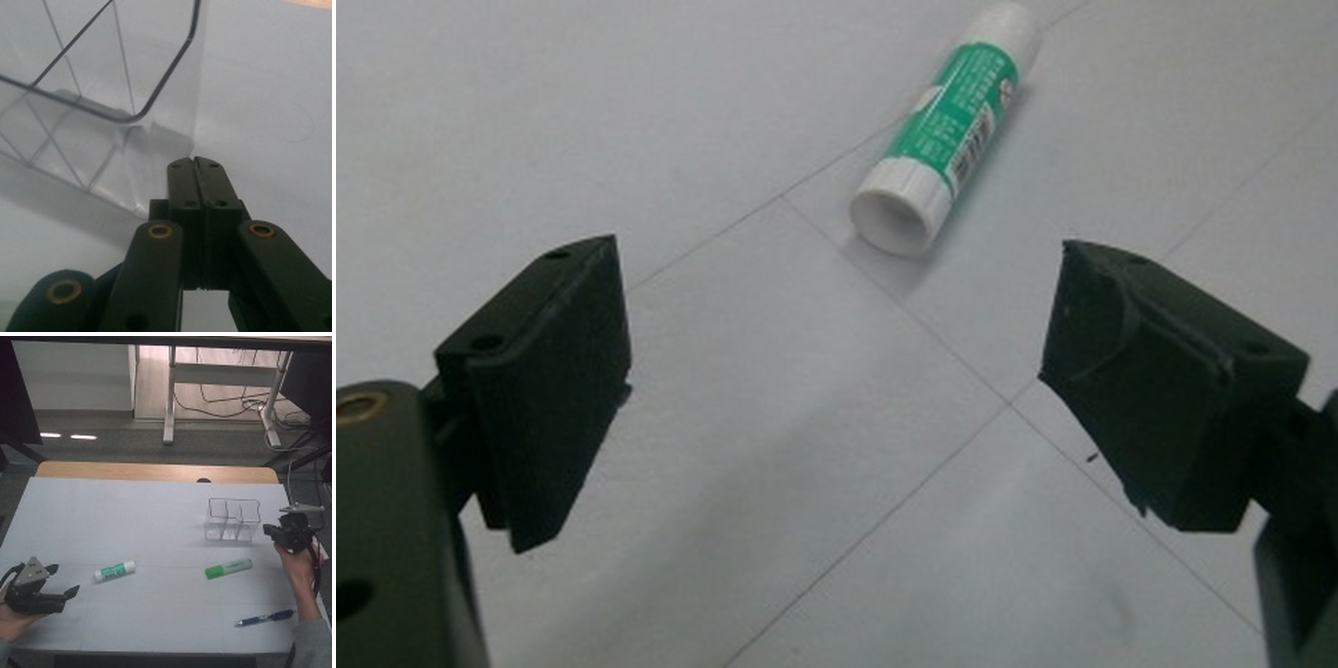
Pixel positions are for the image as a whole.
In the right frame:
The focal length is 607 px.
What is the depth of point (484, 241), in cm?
18.1
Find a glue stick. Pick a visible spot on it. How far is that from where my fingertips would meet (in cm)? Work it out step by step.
Where the fingertips would meet: pixel (824, 307), depth ≈ 10.8 cm
Glue stick: pixel (949, 127), depth ≈ 16.9 cm
Ahead = object depth − fingertip depth = 16.9 − 10.8 = 6.1 cm
Right of the fingertips ≈ 3.8 cm
Down from the fingertips ≈ -5.4 cm
Straight-line distance = √(ahead² + right² + down²) = √(6.1² + 3.8² + (-5.4)²) = 9.0 cm
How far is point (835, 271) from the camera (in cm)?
17.5
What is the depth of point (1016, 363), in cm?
16.0
